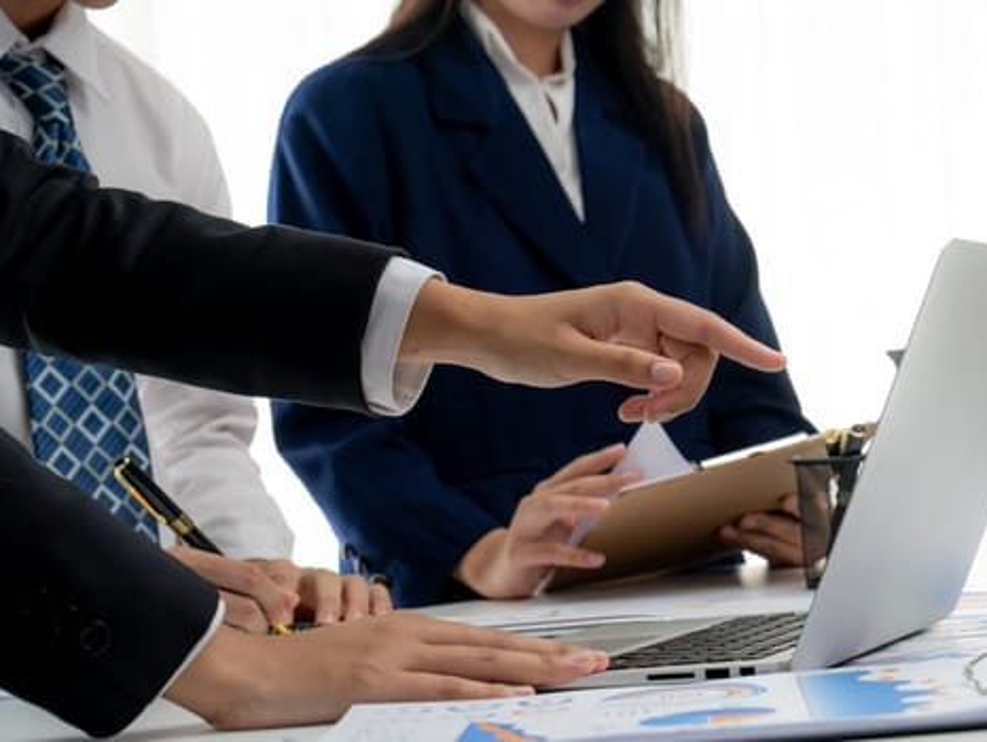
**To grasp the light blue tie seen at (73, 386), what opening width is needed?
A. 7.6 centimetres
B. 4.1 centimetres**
A

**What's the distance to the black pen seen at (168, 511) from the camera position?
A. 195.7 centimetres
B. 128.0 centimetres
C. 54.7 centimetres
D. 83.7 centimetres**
A

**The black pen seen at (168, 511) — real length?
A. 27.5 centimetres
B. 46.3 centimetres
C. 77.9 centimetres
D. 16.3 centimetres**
D

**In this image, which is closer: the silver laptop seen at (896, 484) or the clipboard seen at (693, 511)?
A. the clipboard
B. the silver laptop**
B

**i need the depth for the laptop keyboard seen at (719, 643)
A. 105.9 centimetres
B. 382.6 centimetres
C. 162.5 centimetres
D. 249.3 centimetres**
C

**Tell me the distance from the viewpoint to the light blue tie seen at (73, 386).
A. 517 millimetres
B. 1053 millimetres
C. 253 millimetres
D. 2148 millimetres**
D

